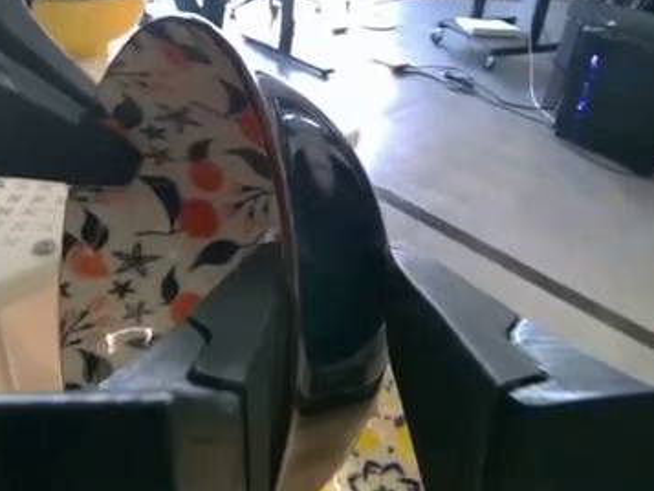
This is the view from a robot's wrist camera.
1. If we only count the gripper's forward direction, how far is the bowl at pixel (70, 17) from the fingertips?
Roughly 32.7 centimetres
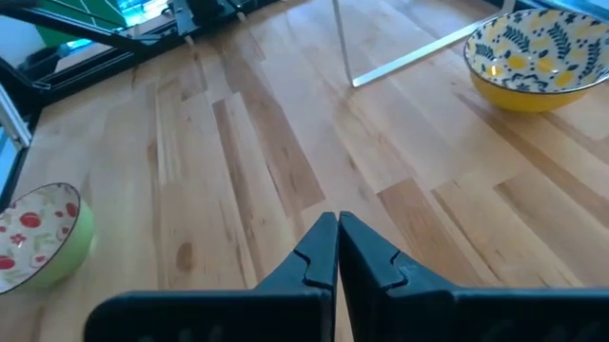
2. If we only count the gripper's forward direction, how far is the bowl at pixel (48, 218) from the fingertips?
Roughly 21.6 centimetres
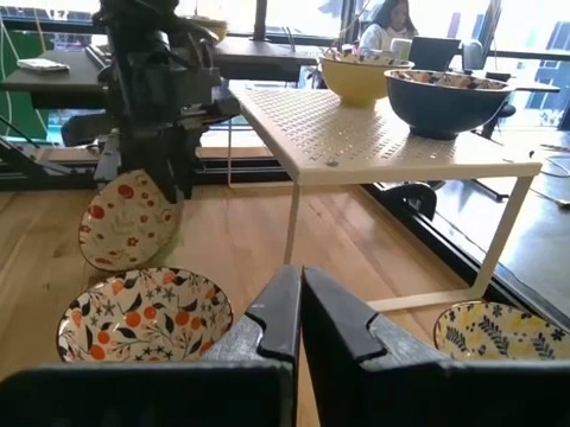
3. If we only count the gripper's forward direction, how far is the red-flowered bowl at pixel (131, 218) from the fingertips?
Roughly 29.9 centimetres
